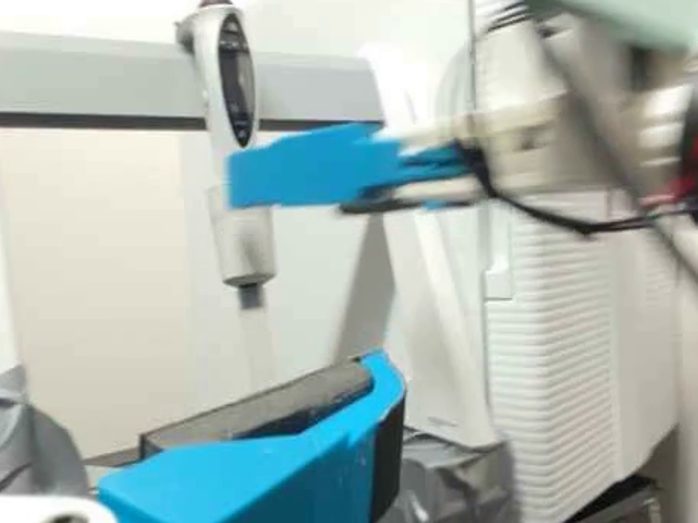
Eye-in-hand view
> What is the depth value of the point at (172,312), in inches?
37.0 inches.
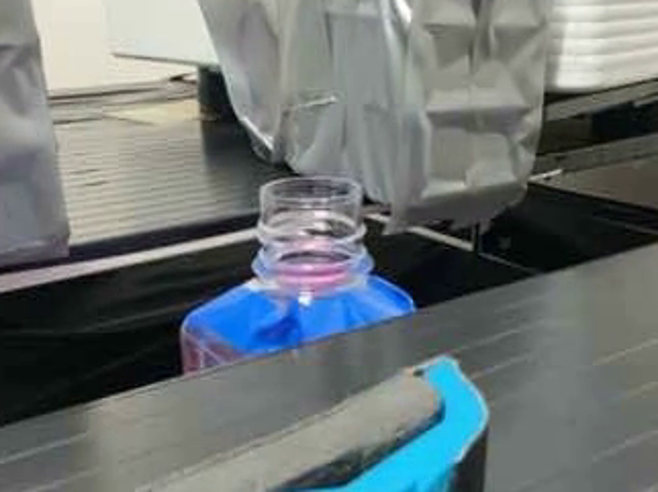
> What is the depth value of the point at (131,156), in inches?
22.1 inches.
